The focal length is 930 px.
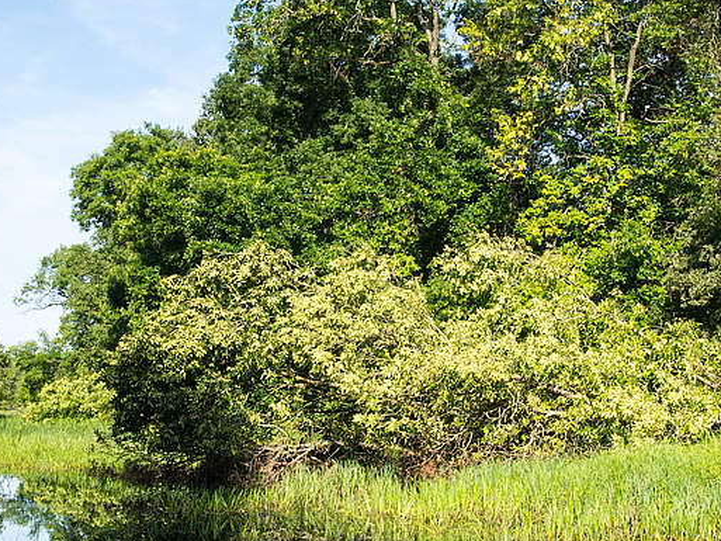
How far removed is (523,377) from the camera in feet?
54.6

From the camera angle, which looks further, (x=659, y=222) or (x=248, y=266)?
(x=659, y=222)

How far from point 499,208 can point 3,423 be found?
1746 cm

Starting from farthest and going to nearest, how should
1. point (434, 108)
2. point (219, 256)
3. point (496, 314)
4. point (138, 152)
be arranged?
point (138, 152)
point (434, 108)
point (219, 256)
point (496, 314)

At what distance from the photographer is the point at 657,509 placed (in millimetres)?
11199

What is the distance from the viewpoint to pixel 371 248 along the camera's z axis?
68.5 feet

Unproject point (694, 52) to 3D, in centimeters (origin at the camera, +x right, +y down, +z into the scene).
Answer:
(938, -611, 2578)

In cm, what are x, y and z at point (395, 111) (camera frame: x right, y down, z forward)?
(101, -450, 2639)

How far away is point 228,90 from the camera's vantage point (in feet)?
105

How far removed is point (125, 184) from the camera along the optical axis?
29.7 meters

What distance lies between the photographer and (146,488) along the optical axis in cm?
1817

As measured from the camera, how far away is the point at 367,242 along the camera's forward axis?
23500 mm

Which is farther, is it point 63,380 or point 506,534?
point 63,380

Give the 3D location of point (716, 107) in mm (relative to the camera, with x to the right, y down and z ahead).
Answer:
(9396, -4313, 24275)

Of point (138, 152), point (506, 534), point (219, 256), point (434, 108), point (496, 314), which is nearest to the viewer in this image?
point (506, 534)

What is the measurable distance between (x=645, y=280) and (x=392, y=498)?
11.8 meters

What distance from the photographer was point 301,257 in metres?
24.2

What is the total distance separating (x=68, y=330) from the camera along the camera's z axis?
3638 centimetres

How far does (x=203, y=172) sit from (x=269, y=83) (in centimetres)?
424

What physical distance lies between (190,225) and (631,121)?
39.6 feet

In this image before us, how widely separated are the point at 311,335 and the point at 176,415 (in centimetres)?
298

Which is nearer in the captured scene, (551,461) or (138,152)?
(551,461)

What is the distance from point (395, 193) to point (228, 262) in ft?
19.9
